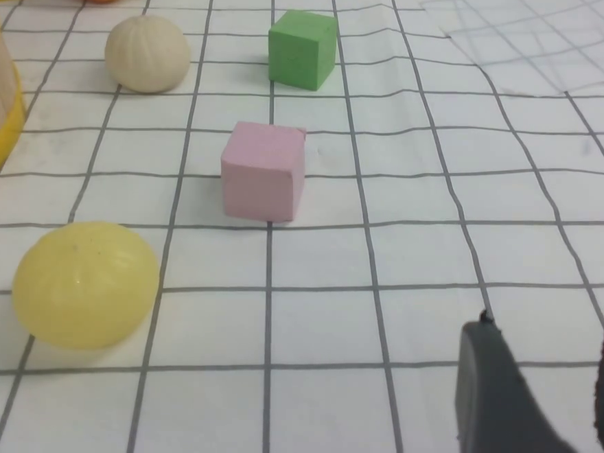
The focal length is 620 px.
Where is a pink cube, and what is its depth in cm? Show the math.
Pixel: (263, 155)
Edges: (258, 219), (266, 125)
Apparent span = √((266 − 258)² + (219 − 125)²) = 94 px
Actual span ≈ 4.7 cm
Distance = focal length × actual span ÷ apparent span = 620 × 4.7 ÷ 94 = 31.0 cm
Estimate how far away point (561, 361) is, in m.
0.253
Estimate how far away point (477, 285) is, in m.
0.282
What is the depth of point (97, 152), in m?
0.347
